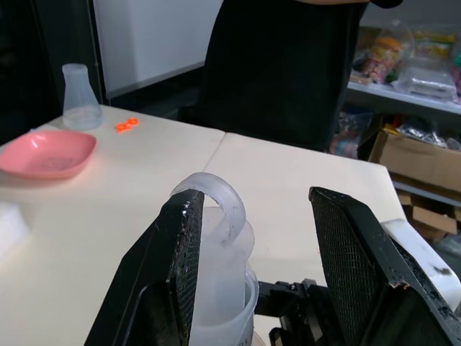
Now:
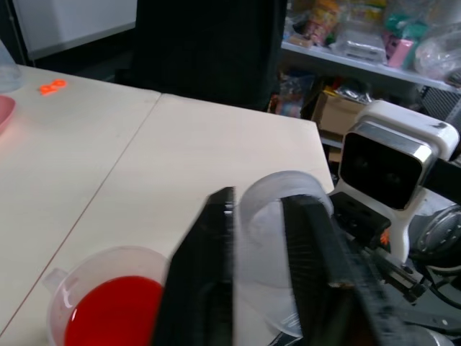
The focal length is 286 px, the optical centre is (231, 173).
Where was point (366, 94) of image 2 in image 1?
[432, 133]
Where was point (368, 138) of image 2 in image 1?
moved
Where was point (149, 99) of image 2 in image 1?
[214, 138]
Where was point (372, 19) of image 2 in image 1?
[438, 56]
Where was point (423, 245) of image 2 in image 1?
out of view
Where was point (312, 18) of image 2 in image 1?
[372, 56]
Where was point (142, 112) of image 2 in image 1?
[208, 151]
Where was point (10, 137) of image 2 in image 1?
[91, 172]
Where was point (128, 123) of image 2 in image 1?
[196, 162]
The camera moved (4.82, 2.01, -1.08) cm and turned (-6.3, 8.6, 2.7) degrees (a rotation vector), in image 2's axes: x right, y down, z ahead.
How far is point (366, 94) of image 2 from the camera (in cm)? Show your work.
Same point in image 1: (432, 133)
Lens distortion: small
With the camera's turn undone = (432, 133) rotated by (6.3, -8.6, -2.7) degrees = (375, 97)
Shift in x = 375 - 366 = 9 px, too small to triangulate
Depth ≈ 147.5 cm
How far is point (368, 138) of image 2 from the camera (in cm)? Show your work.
Same point in image 1: it moved, so can't triangulate
Depth ≈ 13.7 cm
